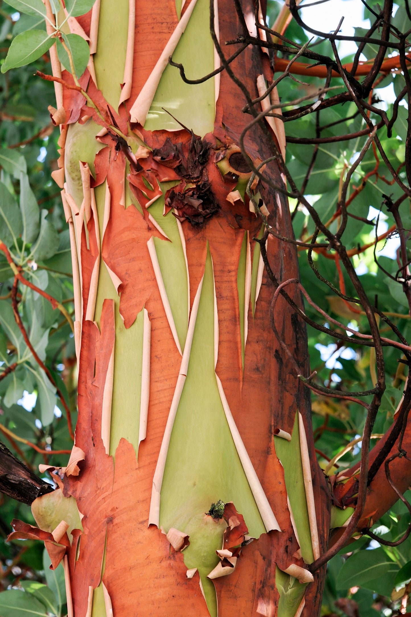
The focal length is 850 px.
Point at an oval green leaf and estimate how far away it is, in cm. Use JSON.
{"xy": [368, 571], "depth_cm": 106.0}
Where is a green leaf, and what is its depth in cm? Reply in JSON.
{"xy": [28, 210], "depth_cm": 130.3}
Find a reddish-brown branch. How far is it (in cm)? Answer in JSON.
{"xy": [36, 356], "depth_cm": 119.0}
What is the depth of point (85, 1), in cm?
84.0
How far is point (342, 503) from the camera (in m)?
0.843
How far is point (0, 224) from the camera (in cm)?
132.1
